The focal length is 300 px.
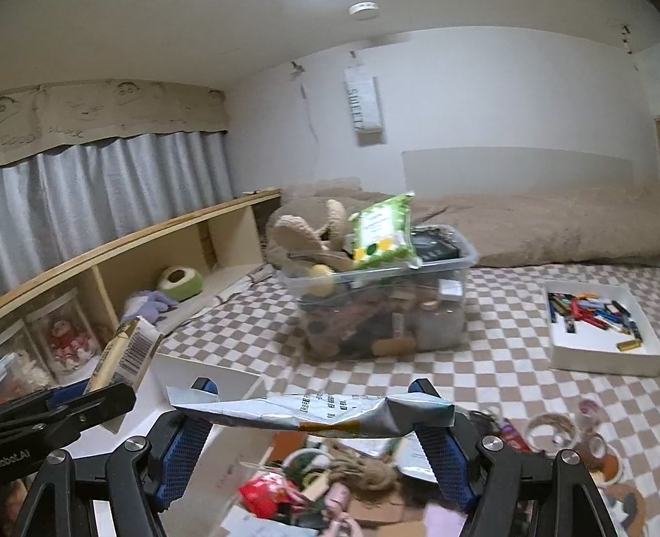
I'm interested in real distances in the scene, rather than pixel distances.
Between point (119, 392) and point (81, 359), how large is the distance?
0.678 metres

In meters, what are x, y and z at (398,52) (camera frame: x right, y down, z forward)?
(0.310, -0.955, 1.049)

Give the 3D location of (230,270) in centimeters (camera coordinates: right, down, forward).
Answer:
(-41.9, 0.4, 122.2)

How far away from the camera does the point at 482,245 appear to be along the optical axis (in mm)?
921

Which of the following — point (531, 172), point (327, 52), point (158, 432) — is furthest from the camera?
point (327, 52)

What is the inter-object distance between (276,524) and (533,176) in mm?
1400

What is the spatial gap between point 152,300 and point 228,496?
71.0cm

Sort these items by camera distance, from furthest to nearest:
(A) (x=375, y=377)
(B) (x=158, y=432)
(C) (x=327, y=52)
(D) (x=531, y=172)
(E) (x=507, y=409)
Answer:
1. (C) (x=327, y=52)
2. (D) (x=531, y=172)
3. (A) (x=375, y=377)
4. (E) (x=507, y=409)
5. (B) (x=158, y=432)

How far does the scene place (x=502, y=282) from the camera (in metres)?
0.788

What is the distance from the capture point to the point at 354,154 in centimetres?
128.9

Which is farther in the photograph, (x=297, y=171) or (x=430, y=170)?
(x=297, y=171)

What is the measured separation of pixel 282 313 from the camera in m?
0.828

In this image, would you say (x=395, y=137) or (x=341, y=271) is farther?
(x=395, y=137)

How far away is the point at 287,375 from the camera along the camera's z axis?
1.862 ft

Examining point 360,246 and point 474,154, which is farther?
point 474,154

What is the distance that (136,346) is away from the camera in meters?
0.151

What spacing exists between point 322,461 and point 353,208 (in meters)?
0.923

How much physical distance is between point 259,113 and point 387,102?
0.636 m

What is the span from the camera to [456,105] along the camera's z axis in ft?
3.479

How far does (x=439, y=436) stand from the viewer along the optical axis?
0.077m

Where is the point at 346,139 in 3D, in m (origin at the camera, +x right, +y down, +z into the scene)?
(0.081, -0.586, 1.277)

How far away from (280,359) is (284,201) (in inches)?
35.59

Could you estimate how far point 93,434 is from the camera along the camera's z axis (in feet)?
1.043
